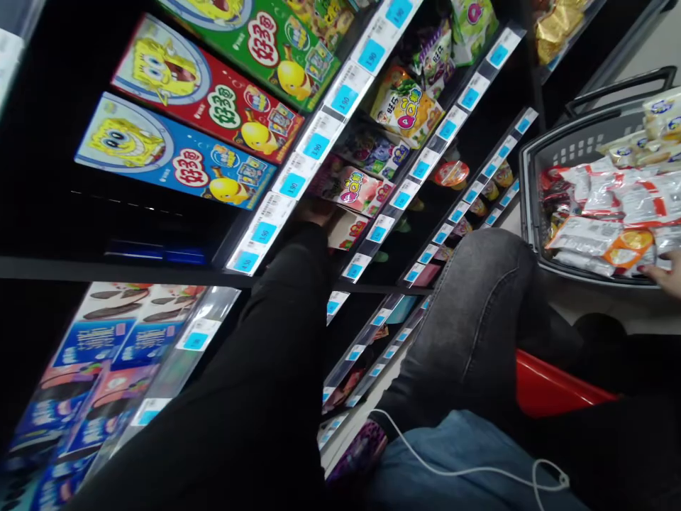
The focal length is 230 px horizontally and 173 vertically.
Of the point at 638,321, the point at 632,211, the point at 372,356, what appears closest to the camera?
the point at 632,211

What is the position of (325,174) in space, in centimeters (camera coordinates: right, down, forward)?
(-2.5, -21.5, 48.3)

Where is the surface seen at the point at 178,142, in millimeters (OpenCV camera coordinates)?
(-167, -162, 303)

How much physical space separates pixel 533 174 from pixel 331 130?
0.461 metres

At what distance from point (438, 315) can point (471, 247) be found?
0.150 m

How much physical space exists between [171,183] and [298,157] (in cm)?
15.1

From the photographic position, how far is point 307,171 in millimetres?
355

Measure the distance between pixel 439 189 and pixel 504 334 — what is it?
0.535m

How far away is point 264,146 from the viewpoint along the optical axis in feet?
1.099

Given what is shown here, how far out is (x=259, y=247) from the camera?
39.9 cm

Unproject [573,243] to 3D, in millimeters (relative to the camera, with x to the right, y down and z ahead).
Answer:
(430, -30, 328)

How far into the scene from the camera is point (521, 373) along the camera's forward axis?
1.003 feet

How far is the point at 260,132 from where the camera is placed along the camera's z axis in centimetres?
32.4

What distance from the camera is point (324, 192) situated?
0.495 metres

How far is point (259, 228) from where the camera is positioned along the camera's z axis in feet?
1.280

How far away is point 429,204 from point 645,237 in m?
0.488

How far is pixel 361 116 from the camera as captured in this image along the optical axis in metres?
0.453

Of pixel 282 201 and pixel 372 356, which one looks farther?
pixel 372 356

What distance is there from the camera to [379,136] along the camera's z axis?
0.466 m

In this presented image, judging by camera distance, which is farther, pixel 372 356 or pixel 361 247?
pixel 372 356

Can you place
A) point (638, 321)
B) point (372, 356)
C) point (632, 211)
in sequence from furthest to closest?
point (372, 356), point (638, 321), point (632, 211)

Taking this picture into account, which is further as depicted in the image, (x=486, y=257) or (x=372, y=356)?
(x=372, y=356)

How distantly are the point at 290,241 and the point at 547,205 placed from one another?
658mm
